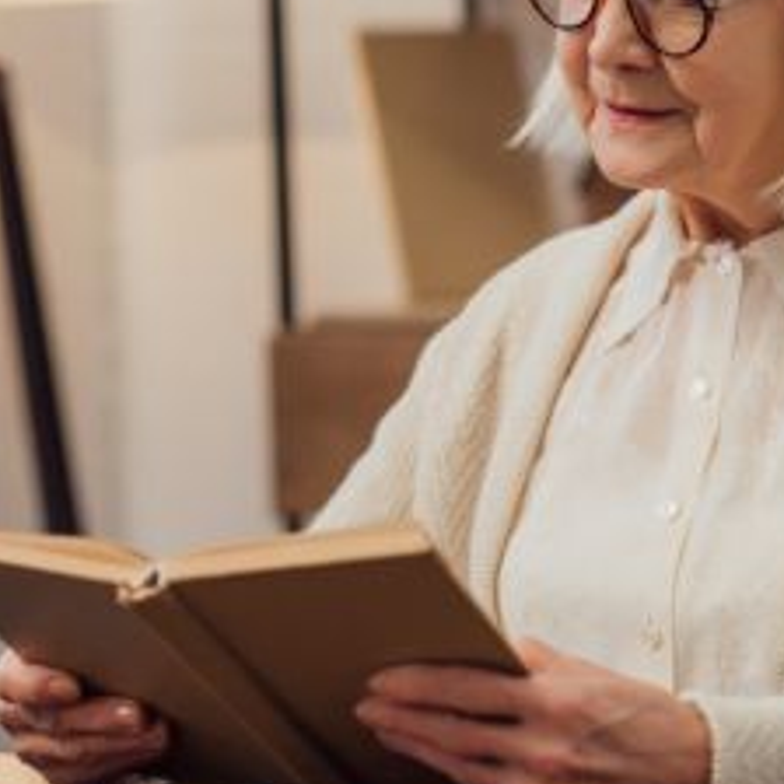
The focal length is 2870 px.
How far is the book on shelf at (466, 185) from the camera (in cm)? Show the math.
Edge pixels: (392, 29), (452, 309)
Real span ≈ 33.3 cm
Span in the image = √((452 − 392)² + (309 − 29)²) = 286 px
Depth = focal length × real span ÷ span in the image = 2870 × 33.3 ÷ 286 = 334.2 cm
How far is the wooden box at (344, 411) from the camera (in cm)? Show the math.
Edge pixels: (428, 316), (286, 526)
Real span ≈ 28.5 cm
Span in the image = √((428 − 286)² + (526 − 316)²) = 254 px
Depth = focal length × real span ÷ span in the image = 2870 × 28.5 ÷ 254 = 322.0 cm
